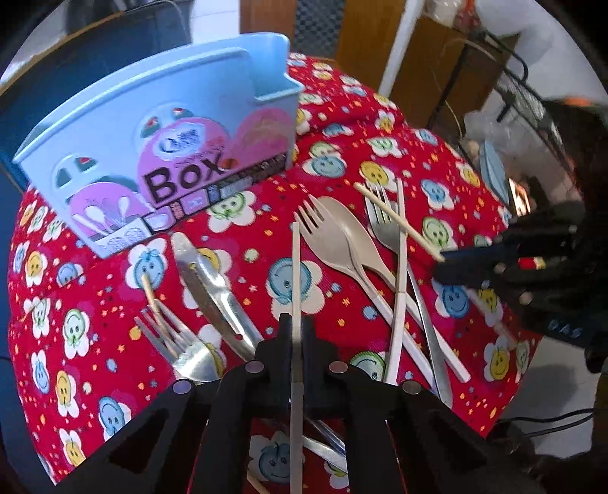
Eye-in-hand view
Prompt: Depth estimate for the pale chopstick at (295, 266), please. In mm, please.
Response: 138 mm

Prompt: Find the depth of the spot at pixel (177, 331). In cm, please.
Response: 12.4 cm

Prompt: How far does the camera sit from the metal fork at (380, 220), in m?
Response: 0.165 m

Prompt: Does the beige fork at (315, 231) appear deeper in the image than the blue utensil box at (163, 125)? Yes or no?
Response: Yes

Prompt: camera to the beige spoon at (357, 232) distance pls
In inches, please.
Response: 6.1 in

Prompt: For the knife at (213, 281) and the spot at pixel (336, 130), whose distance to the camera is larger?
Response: The spot at pixel (336, 130)

